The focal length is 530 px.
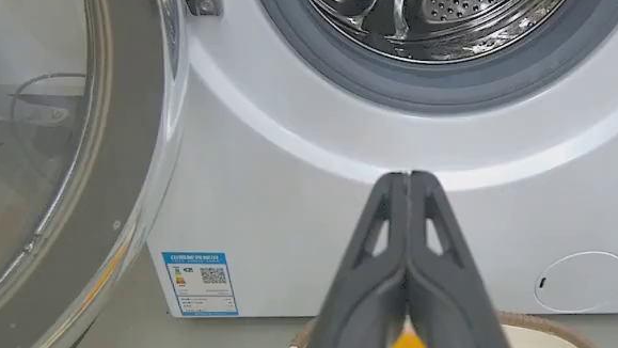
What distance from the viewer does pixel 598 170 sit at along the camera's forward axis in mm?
474

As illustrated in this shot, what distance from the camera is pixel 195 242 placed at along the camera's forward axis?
0.594 meters

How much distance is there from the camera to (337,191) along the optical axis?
1.728 feet

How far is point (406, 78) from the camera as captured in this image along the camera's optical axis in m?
0.479

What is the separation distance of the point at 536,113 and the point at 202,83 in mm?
305

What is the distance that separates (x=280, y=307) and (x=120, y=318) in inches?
8.70

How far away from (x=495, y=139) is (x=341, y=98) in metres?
0.155

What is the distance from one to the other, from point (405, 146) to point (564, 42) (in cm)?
17.7

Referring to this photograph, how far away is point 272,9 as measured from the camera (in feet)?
1.458

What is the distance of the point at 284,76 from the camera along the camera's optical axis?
48.0 centimetres

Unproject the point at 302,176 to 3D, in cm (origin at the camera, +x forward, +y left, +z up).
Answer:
(52.2, 0.6, -0.3)

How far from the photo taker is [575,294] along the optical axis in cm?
58.5

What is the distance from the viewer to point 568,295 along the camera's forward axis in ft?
1.923

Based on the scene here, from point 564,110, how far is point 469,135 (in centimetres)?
9.4

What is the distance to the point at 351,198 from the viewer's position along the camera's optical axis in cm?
52.9

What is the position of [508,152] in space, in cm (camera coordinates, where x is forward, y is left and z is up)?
(49.3, -19.5, 2.1)

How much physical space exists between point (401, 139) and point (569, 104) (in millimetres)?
164

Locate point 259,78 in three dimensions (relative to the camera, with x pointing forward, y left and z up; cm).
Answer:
(48.5, 4.4, 8.6)
